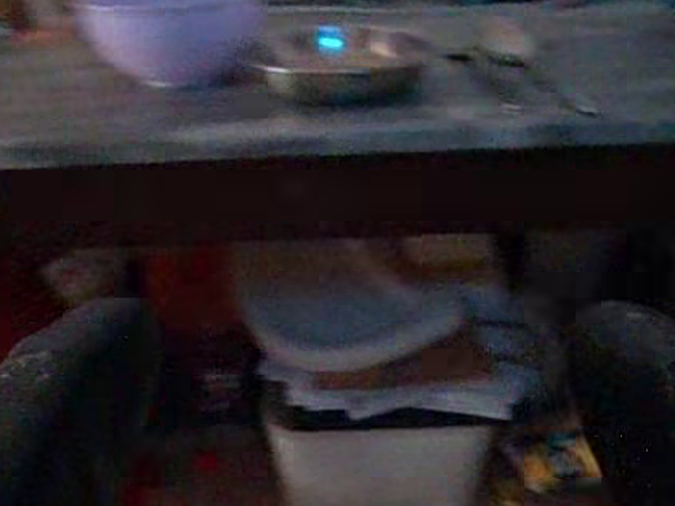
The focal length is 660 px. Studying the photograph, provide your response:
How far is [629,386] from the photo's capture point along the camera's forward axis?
83mm

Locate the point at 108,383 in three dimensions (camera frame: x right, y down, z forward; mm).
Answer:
(-28, 16, 78)

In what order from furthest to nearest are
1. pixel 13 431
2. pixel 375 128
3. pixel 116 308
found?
pixel 375 128 → pixel 116 308 → pixel 13 431

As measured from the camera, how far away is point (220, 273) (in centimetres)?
93.1

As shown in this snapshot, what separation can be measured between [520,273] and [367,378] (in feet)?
0.820

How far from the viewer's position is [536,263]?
851 mm

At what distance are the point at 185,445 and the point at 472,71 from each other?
2.413 ft

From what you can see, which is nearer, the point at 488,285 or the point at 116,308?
the point at 116,308

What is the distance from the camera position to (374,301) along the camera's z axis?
85.7 cm

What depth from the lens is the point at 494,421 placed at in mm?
867

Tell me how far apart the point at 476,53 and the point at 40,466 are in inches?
20.29

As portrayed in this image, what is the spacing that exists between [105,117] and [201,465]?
2.169 ft

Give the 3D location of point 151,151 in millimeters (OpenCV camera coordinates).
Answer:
(-115, -63, 405)

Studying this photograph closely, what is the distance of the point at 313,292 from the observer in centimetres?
86.2

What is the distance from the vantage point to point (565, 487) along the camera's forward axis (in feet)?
2.925

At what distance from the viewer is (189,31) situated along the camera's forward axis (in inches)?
17.51

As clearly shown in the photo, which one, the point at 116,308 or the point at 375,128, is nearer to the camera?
the point at 116,308

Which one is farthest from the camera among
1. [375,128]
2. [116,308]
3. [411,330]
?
[411,330]

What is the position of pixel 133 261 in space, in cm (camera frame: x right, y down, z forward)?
(-29.2, 1.3, 92.3)

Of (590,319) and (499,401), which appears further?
(499,401)

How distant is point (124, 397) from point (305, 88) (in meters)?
0.359

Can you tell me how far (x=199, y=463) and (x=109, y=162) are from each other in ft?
2.197

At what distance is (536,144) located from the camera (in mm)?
411
